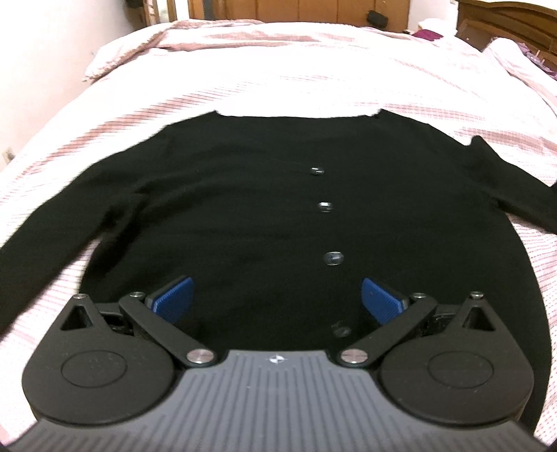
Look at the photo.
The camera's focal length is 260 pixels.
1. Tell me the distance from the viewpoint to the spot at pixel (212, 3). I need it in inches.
Approximately 79.7 in
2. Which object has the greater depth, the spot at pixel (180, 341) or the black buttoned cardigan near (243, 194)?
The black buttoned cardigan near (243, 194)
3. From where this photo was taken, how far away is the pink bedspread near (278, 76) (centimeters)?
Approximately 44.4 cm
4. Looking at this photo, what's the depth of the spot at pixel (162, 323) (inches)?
Approximately 3.0 in
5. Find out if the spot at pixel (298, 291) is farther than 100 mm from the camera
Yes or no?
Yes
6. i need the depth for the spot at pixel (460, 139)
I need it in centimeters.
Approximately 33.1 cm
